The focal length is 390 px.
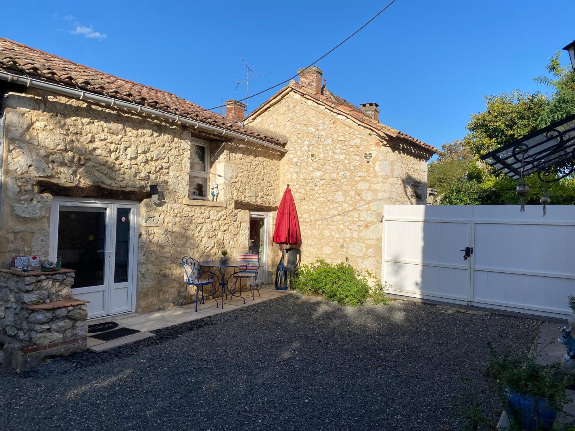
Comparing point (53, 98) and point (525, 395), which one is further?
point (53, 98)

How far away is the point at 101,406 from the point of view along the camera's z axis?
3.49 m

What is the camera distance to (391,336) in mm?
5848

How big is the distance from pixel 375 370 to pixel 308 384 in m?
0.88

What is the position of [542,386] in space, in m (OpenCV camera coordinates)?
(1.57, 1.05, 2.42)

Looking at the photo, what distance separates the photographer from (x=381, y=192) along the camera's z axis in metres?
8.73

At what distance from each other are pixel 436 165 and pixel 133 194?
25.3 meters

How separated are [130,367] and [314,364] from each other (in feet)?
6.87

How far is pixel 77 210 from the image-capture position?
230 inches

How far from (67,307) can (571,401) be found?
16.1ft

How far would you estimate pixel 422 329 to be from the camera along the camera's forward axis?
6.25m

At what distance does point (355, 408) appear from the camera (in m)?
3.53

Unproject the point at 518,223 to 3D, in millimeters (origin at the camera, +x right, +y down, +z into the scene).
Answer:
(4142, 136, 7062)

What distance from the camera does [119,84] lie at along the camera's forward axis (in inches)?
275

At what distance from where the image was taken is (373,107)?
12.4 metres

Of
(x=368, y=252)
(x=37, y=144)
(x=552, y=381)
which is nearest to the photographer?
(x=552, y=381)

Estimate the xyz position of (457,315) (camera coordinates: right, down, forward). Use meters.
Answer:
(3.09, 1.81, 7.15)

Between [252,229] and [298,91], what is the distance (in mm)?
3578

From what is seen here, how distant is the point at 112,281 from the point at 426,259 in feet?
19.5

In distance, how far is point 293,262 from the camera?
9.84 metres

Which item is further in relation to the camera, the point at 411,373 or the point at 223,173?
the point at 223,173

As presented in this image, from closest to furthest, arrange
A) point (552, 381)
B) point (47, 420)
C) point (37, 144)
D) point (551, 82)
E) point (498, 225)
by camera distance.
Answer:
point (552, 381), point (47, 420), point (37, 144), point (498, 225), point (551, 82)

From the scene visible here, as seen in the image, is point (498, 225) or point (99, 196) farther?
point (498, 225)
